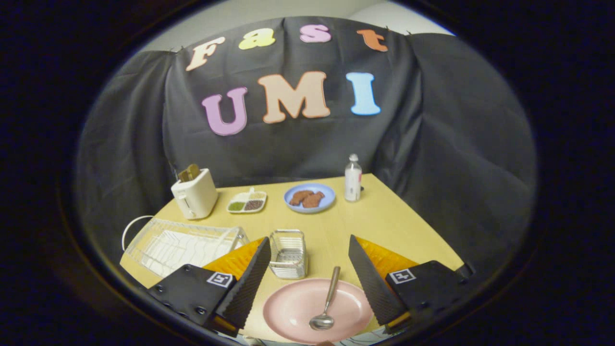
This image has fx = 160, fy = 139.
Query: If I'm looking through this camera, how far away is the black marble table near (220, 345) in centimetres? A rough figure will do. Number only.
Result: black marble table not visible
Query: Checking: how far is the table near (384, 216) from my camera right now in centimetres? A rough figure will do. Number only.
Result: 49
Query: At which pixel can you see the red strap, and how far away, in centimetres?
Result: not found
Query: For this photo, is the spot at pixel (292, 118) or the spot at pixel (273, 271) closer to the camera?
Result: spot at pixel (273, 271)
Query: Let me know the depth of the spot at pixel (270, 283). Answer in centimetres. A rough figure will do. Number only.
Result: 30
